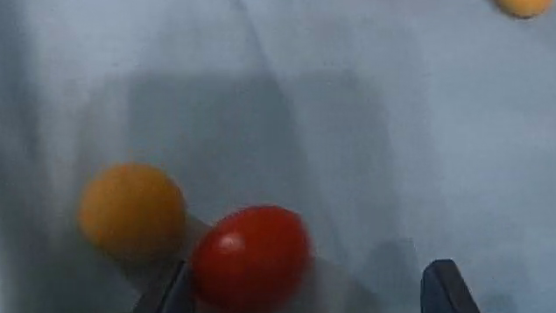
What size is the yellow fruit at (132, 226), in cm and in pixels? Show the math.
Physical span ≈ 2.4 cm
Edge pixels: (132, 162), (132, 262)
Span in the image = 262 - 162 = 100 px
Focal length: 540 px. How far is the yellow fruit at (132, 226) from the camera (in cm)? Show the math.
Distance = focal length × physical span / span in the image = 540 × 2.4 / 100 = 13.0 cm
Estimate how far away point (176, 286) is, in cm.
10.3
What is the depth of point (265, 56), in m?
0.168
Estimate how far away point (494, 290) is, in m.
0.141
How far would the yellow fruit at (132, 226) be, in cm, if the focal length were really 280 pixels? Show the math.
Distance = focal length × physical span / span in the image = 280 × 2.4 / 100 = 6.7 cm
